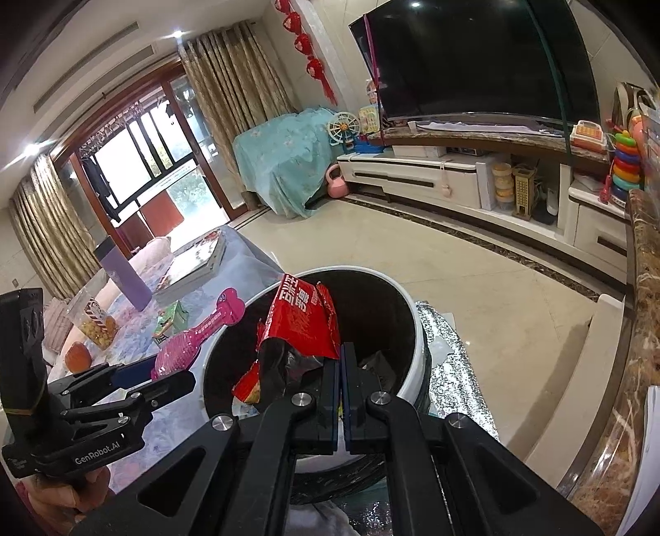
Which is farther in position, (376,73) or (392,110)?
(392,110)

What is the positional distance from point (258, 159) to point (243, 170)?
36.4 centimetres

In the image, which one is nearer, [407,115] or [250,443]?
[250,443]

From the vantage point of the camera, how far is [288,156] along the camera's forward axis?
162.0cm

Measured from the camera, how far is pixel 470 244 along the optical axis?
92.9 centimetres

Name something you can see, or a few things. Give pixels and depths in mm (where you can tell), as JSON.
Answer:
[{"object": "crumpled red snack bag", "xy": [303, 322], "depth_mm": 125}, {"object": "pink pouch", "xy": [198, 334], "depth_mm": 150}, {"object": "popcorn cup", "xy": [96, 325]}]

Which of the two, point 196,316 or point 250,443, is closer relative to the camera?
point 250,443

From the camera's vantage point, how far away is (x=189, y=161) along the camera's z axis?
9.049 feet

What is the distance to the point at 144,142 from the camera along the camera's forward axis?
2.269 metres

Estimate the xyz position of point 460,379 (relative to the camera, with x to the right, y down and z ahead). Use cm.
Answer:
(21.0, 16.1, 37.6)

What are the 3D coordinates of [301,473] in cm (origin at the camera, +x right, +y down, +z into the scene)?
(-2.1, 11.1, 11.9)

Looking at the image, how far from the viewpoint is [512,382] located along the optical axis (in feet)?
1.593

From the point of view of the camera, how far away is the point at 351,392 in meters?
0.084

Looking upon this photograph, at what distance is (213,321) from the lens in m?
0.163

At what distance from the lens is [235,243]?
1.589 feet

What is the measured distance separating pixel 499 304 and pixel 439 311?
0.197m

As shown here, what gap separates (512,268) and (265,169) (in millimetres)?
1666

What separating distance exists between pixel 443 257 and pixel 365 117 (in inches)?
43.30
